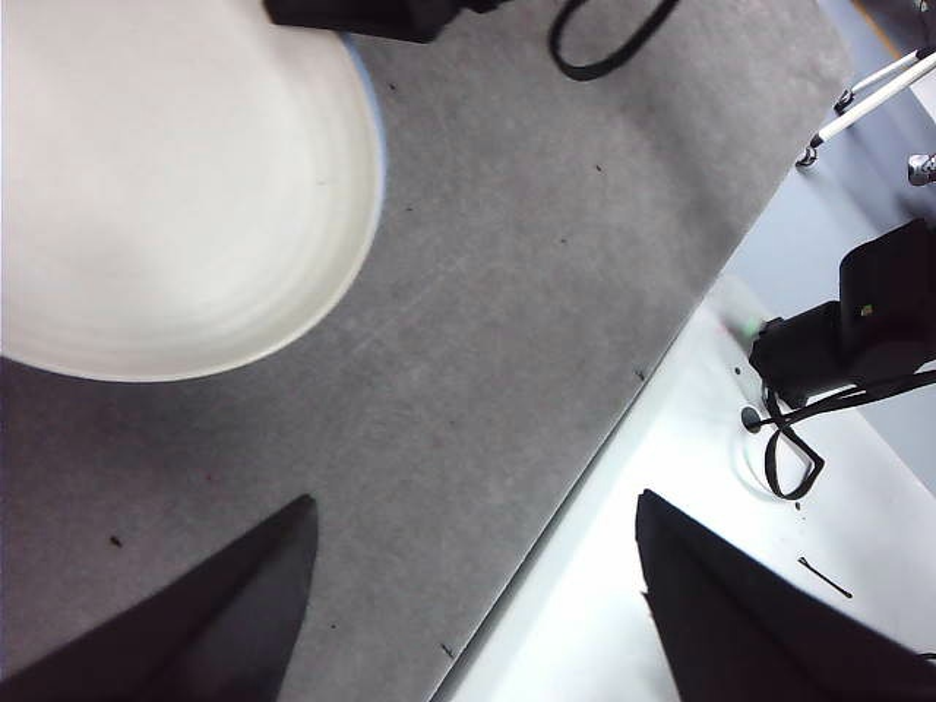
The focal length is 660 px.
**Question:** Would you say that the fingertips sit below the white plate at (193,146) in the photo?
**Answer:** Yes.

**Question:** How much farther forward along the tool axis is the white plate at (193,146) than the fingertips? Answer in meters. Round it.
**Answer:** Moving straight along its axis, the tool tip reaches the level of the white plate at (193,146) after 0.16 m.

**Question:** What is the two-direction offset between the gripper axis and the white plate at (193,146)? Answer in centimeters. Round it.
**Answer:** To line the gripper up with the white plate at (193,146) in its own frame, it should move 11 cm to the left and 6 cm up.

